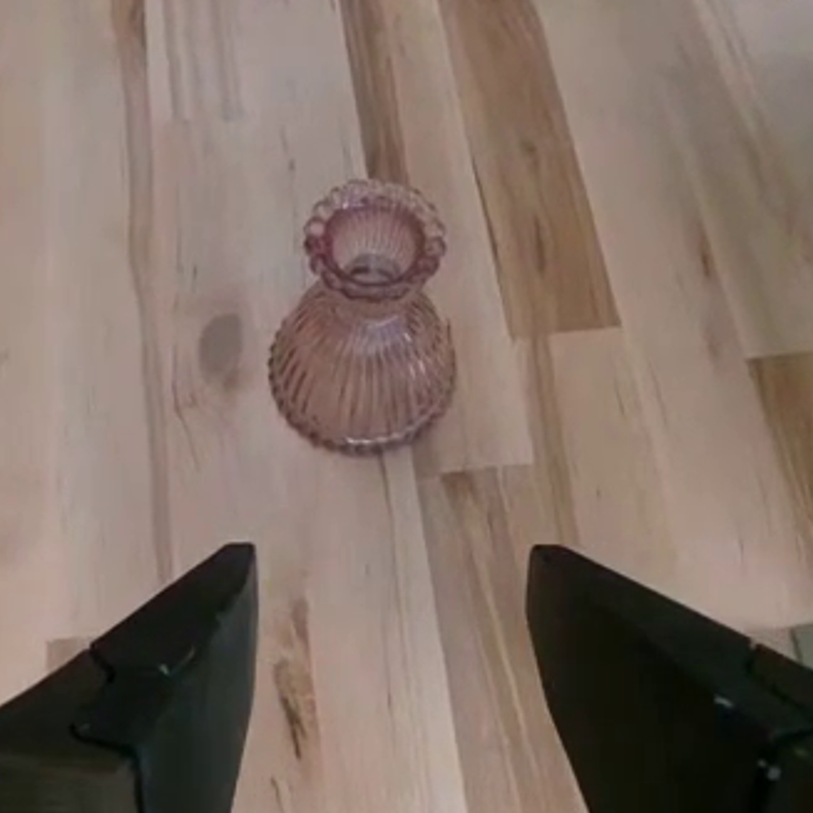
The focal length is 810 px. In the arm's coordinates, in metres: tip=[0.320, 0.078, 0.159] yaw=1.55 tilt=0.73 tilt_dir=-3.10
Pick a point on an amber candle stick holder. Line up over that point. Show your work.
Amber candle stick holder: at (361, 349)
Where the gripper would land: (392, 683)
Offset right in the picture ≈ -0.007 m
Offset up in the picture ≈ 0.098 m
Picture right, in the arm's axes = (cos(yaw), sin(yaw)) = (cos(1.55), sin(1.55)) = (0.021, 1.000)
Picture up, in the arm's axes = (-sin(yaw), cos(yaw)) = (-1.000, 0.021)
Move = offset right × picture right + offset up × picture up = -0.007 × (0.021, 1.000) + 0.098 × (-1.000, 0.021) = (-0.098, -0.005) m
Target = tip + move = (0.320, 0.078) + (-0.098, -0.005) = (0.222, 0.073) m
Length of the move = √((-0.098)² + (-0.005)²) = 0.098 m
Lined up before the move (within 0.02 m)? 0.098 ≥ 0.02, so no
